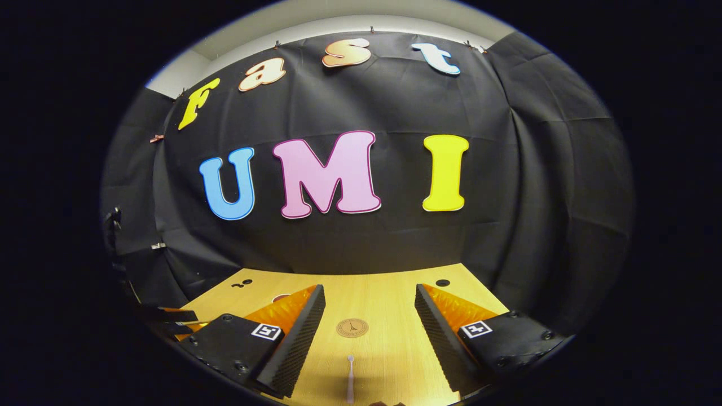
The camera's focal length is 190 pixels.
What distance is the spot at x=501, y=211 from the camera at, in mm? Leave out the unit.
619
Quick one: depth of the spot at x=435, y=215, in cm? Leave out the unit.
64.4
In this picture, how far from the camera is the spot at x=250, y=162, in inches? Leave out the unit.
23.3
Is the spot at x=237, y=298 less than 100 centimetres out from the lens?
yes
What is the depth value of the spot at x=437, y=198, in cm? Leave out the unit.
62.6
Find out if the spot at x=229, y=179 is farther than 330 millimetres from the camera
yes
